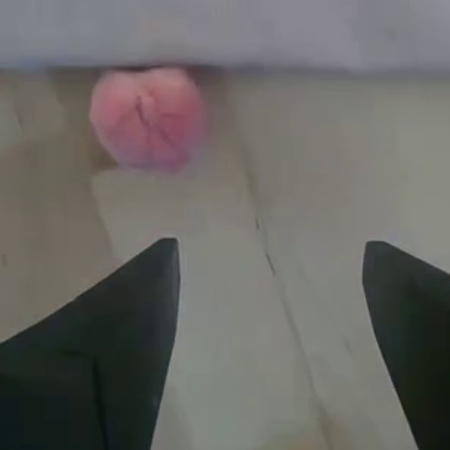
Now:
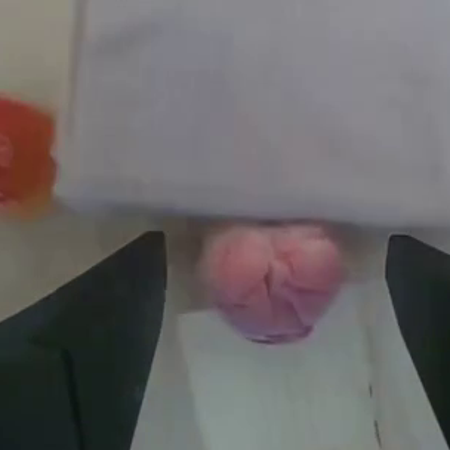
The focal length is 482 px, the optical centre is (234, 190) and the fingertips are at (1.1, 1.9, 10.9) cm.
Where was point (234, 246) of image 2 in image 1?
[112, 89]
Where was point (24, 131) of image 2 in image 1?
out of view
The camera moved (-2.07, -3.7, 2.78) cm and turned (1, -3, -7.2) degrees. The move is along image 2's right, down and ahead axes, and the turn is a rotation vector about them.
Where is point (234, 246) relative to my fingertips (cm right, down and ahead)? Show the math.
In image 1: (112, 89)
Lens distortion: small
Corrected for the turn = (112, 89) rotated by (-1, 3, 7.2) degrees = (152, 86)
Shift in y = 86 - 246 = -160 px
Pixels from centre = 86 - 190 = -104 px
Depth = (focal length * move down - pixels from centre * move ahead) / shift = (482 * (-3.7) - (-104) * 2.78) / (-160) = (-1783.4 - (-289.12)) / (-160) = -1494.28 / (-160) = 9.3 cm
Right of the camera = (x - centre x) * depth / focal length = (234 - 234) * 9.3 / 482 = 0.0 cm
Down from the camera = (y - centre y) * depth / focal length = (246 - 190) * 9.3 / 482 = 1.1 cm
Offset = (right, down, depth) - fingertips = (0.0, 1.1, 9.3) - (1.1, 1.9, 10.9) = (-1.1, -0.8, -1.6) cm
Between the fingers? maybe
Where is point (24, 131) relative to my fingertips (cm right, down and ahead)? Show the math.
In image 1: out of view, so can't triangulate
Estimated depth: about 9.4 cm
Right of the camera = (x - centre x) * depth / focal length = (24 - 234) * 9.4 / 482 = -4.1 cm
Down from the camera = (y - centre y) * depth / focal length = (131 - 190) * 9.4 / 482 = -1.2 cm
Offset = (right, down, depth) - fingertips = (-4.1, -1.2, 9.4) - (1.1, 1.9, 10.9) = (-5.2, -3.1, -1.5) cm
Between the fingers? no
